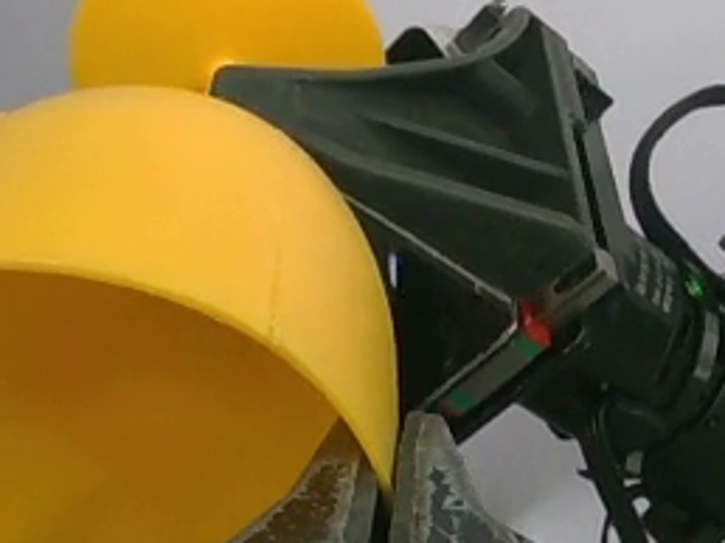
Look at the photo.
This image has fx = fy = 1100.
What's farther from the viewpoint: the point at (695, 288) or the point at (15, 445)? Tell me briefly. The point at (695, 288) is more distant.
The point at (608, 4) farther than the point at (105, 139) by? Tell me briefly. 64.4 centimetres.
So how far away from us is the point at (349, 355) in this picture? Tell me briefly. Depth: 13.1 centimetres.
Which is nearer to the camera, would you say: the point at (448, 533) or the point at (60, 144)? Tell me briefly. The closer one is the point at (448, 533).
